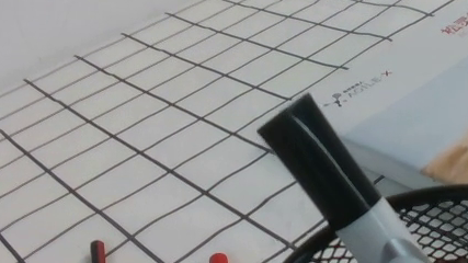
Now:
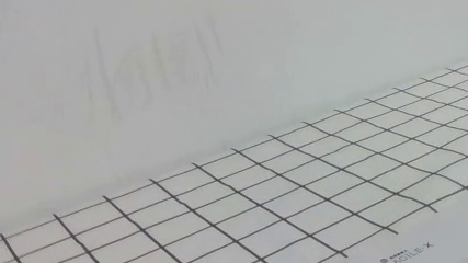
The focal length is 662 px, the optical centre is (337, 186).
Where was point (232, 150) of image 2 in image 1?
[166, 14]
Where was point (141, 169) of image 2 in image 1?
[63, 45]
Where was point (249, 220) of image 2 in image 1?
[186, 82]
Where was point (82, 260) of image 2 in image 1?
[1, 146]
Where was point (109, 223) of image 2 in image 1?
[30, 105]
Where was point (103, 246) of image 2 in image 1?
[24, 129]
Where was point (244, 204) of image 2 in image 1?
[181, 66]
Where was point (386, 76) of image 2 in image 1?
out of view
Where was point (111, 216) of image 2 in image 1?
[32, 98]
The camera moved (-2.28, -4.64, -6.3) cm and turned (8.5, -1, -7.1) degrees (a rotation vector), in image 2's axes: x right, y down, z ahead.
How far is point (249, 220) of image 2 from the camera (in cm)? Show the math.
Match in image 1: (186, 82)
Lens distortion: small
Corrected for the turn = (186, 82) rotated by (-8.5, 1, 7.1) degrees = (208, 164)
Disparity in y = 164 - 220 = -56 px
Pixels from centre = 164 - 186 = -22 px
Depth = (focal length * move down - pixels from centre * move ahead) / disparity = (662 * (-4.64) - (-22) * (-6.3)) / (-56) = (-3071.68 - 138.6) / (-56) = -3210.28 / (-56) = 57.3 cm
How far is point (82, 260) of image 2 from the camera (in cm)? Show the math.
Match in image 1: (1, 146)
Lens distortion: small
Corrected for the turn = (1, 146) rotated by (-8.5, 1, 7.1) degrees = (18, 204)
Disparity in x = 18 - 82 = -64 px
Pixels from centre = 18 - 337 = -319 px
Depth = (focal length * move right - pixels from centre * move ahead) / disparity = (662 * (-2.28) - (-319) * (-6.3)) / (-64) = (-1509.36 - 2009.7) / (-64) = -3519.06 / (-64) = 55.0 cm
